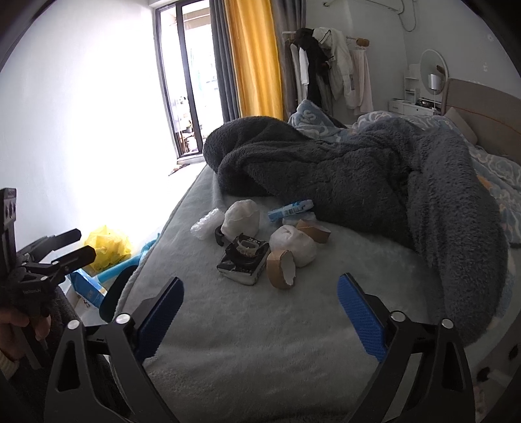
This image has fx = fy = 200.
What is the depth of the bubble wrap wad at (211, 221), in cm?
35.3
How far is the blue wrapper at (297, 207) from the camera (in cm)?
35.3
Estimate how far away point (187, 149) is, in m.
2.423
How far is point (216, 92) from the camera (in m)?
1.969
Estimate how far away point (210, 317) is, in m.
0.210
